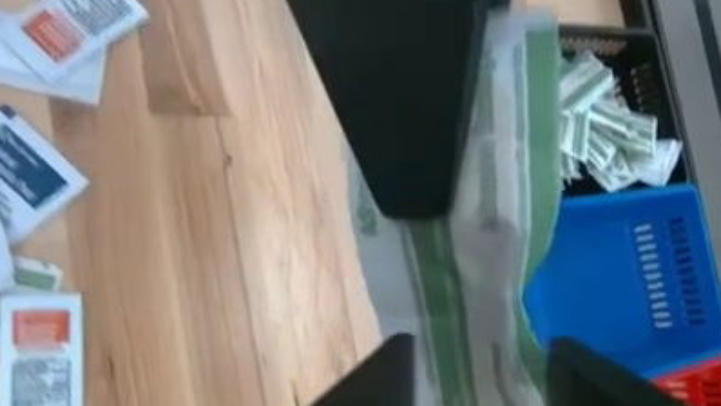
What's the along-axis gap between the gripper tips and the blue bin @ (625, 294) (mm)?
293 mm.
L/R offset to the blue bin from the tips (mm)?
Right 133 mm.
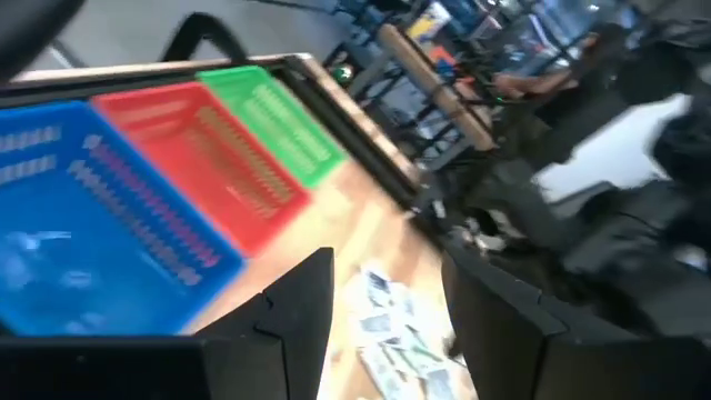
What's the along-axis gap between the gripper tips and the blue bin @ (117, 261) (mm)?
116 mm.
L/R offset to the blue bin from the tips (mm)?
Left 173 mm.
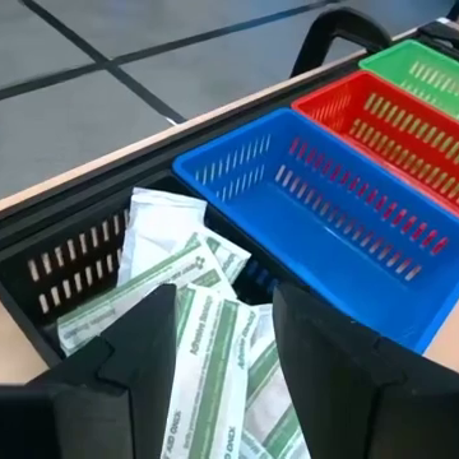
What's the along-axis gap between the gripper tips and the green-and-white packet @ (191, 267) (mm)?
87 mm.
L/R offset to the green-and-white packet @ (191, 267) from the tips (mm)?
Left 10 mm.
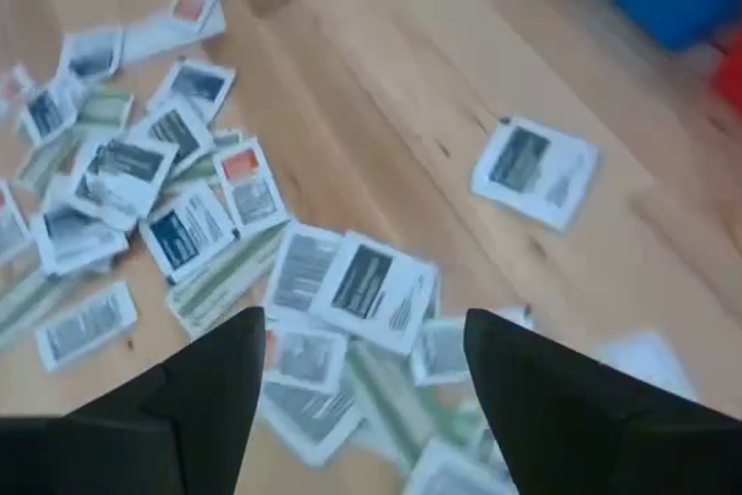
What's the along-axis gap between the gripper tips and the blue bin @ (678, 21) (mm)?
166 mm.
L/R offset to the green-striped packet @ (205, 294) from the tips (mm)?
Left 79 mm.
